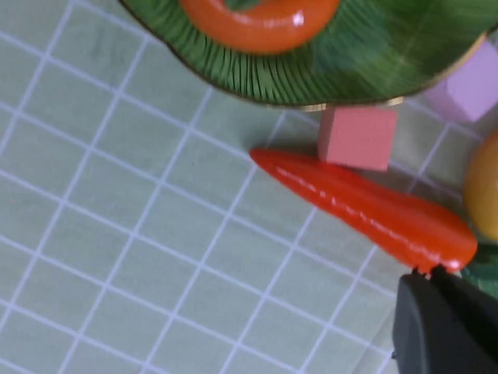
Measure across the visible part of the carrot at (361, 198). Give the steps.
True size ≈ 12.3 cm
Opposite edges: (284, 151), (468, 262)
Apparent size = sqrt((468 - 284)^2 + (262 - 151)^2) = 215 px
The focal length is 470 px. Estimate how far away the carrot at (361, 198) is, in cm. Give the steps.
Distance from the camera = focal length * true size / apparent size = 470 * 12.3 / 215 = 26.9 cm
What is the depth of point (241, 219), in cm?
30.2
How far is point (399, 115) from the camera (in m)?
0.299
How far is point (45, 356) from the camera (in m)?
0.311
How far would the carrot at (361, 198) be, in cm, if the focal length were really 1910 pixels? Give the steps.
Distance from the camera = focal length * true size / apparent size = 1910 * 12.3 / 215 = 109.3 cm
